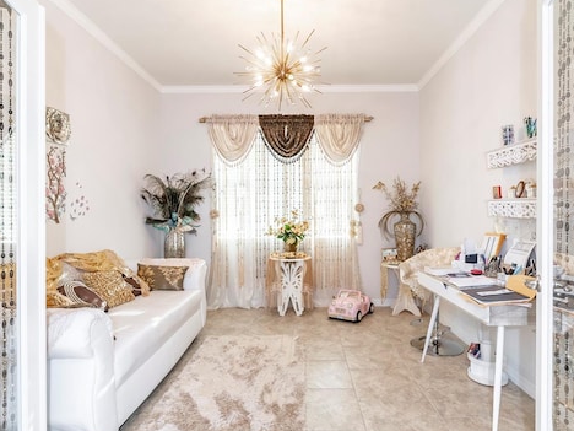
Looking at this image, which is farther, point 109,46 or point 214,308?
point 214,308

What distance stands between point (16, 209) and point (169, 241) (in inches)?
117

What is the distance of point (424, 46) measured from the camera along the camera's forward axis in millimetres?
3434

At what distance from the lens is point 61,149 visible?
2825mm

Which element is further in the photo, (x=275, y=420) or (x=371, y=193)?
(x=371, y=193)

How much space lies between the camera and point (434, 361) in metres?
2.72

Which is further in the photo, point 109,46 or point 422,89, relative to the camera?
point 422,89

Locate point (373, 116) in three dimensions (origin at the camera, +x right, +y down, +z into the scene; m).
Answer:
(1.15, -1.29, 4.50)

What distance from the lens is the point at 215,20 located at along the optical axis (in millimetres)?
3025

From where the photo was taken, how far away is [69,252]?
286 cm

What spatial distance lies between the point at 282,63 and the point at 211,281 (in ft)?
9.44

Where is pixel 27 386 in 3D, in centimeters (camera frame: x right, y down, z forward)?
(-94, 62, 126)

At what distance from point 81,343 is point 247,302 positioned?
292 cm

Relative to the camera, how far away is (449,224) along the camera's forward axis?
349cm

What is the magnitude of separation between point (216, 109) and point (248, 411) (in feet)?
12.1

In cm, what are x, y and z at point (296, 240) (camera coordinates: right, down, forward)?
(12, 30, 402)

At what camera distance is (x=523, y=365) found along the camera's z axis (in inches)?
89.5

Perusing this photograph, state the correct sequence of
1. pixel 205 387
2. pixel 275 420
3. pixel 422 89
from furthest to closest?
pixel 422 89 → pixel 205 387 → pixel 275 420

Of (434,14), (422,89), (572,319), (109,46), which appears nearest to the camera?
(572,319)

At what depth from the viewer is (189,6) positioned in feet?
9.33

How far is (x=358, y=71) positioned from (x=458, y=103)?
1243 millimetres

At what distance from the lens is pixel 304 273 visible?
4.14 m

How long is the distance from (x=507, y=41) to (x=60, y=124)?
3.45 metres
